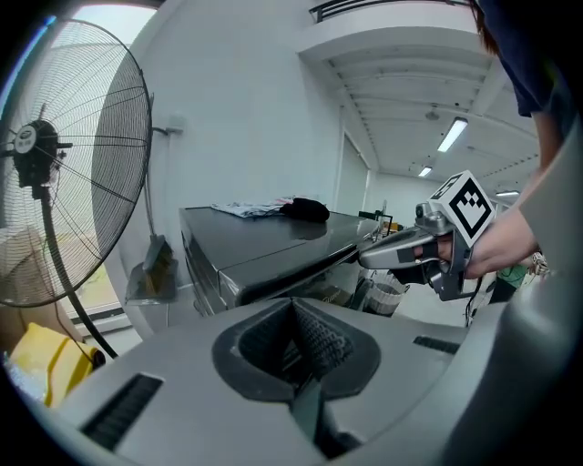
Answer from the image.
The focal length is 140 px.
Operator: I'm trying to figure out if point (263, 135) or point (281, 212) is closer to the camera. Which? Reply in plain English.
Robot: Of the two, point (263, 135) and point (281, 212), the one nearest the camera is point (281, 212).
Operator: Depth of point (251, 199) from the viewer, in millimetres? Reply in plain English.
Robot: Point (251, 199) has a depth from the camera of 991 millimeters.
Operator: Point (327, 118) closer than 840 millimeters to the lens? True or false?
Robot: False.
Operator: From where this photo was taken, how far away is point (221, 238), in millimetres? Reply in plain English.
Robot: The camera sees point (221, 238) at a depth of 184 millimeters.
Operator: Point (221, 238) from point (281, 212), distance, in millimetres? Reply in plain English.
Robot: The estimated distance from point (281, 212) to point (221, 238) is 240 millimeters.
Operator: Does point (268, 192) lie beyond 600 millimeters of the camera? True or false?
Robot: True.
